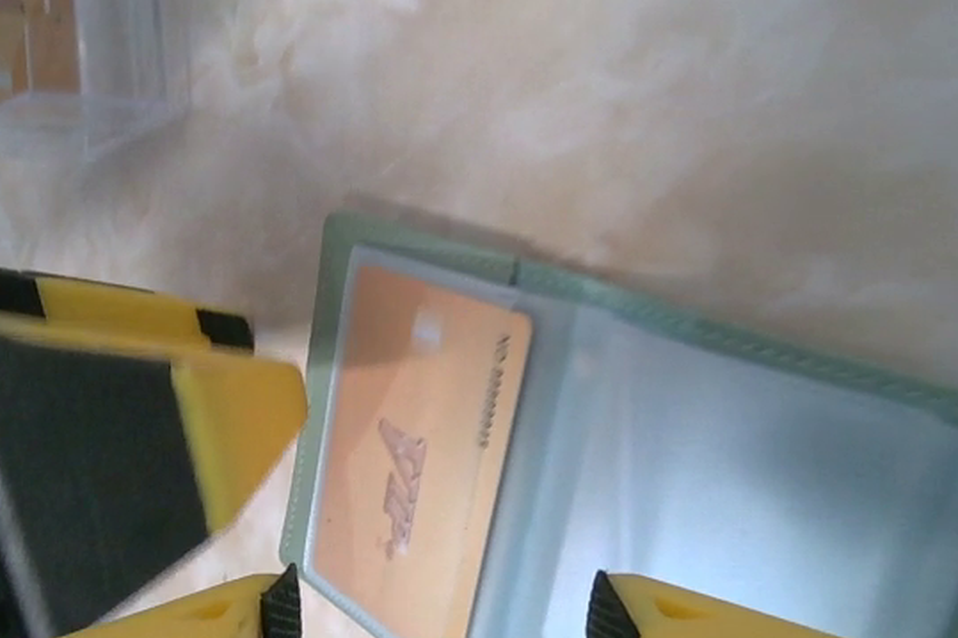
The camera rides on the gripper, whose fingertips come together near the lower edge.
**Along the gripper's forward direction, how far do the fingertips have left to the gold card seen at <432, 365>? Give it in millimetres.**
85

